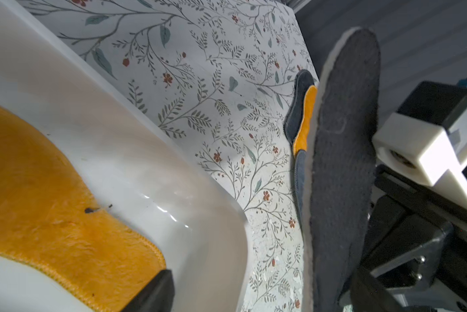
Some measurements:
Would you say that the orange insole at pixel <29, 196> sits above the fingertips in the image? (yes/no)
Yes.
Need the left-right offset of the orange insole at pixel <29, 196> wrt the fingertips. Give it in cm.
Should be 16.2 cm to the left.
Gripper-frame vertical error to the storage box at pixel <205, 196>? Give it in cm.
In the gripper's frame, the vertical correction needed to align with the storage box at pixel <205, 196> is 4.3 cm down.
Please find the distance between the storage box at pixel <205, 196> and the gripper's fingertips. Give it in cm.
Around 13.2 cm to the storage box at pixel <205, 196>.
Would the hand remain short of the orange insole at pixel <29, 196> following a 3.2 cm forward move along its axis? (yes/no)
yes
